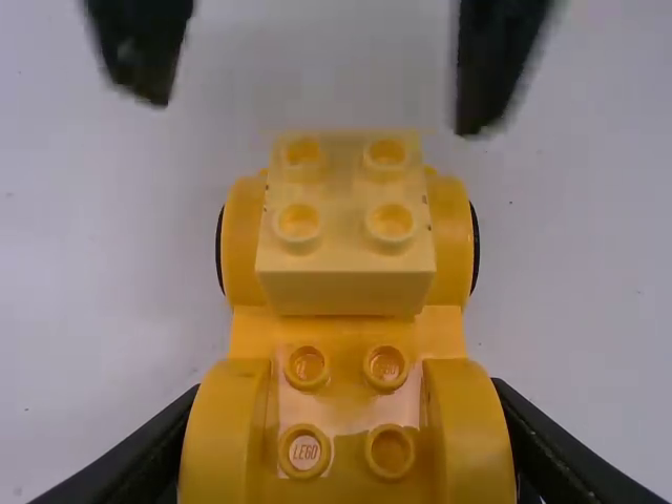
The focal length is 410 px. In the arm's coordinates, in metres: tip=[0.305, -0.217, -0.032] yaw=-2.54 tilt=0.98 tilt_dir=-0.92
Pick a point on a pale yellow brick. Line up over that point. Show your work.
Pale yellow brick: at (345, 285)
Going straight down, the gripper lands at: (347, 404)
Error right in the image ≈ 0.002 m
Error up in the image ≈ 0.016 m
Image right, in the arm's axes = (cos(yaw), sin(yaw)) = (cos(-2.54), sin(-2.54)) = (-0.824, -0.566)
Image up, in the arm's axes = (-sin(yaw), cos(yaw)) = (0.566, -0.824)
Move = error right × image right + error up × image up = 0.002 × (-0.824, -0.566) + 0.016 × (0.566, -0.824) = (0.007, -0.014) m
New position = tip + move = (0.305, -0.217) + (0.007, -0.014) = (0.312, -0.231) m
Distance to move = √(0.007² + (-0.014)²) = 0.016 m
Lined up to begin with (within 0.02 m)? 0.016 < 0.02, so yes
